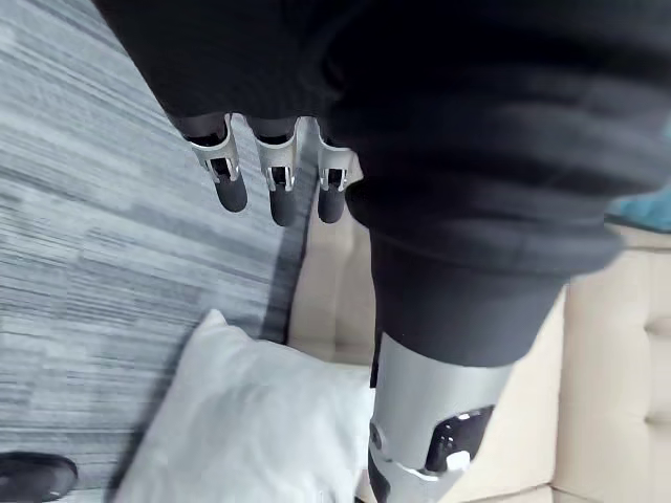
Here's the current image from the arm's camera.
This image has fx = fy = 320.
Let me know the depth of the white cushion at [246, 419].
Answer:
Looks like 0.418 m.
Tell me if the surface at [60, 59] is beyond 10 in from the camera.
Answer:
Yes
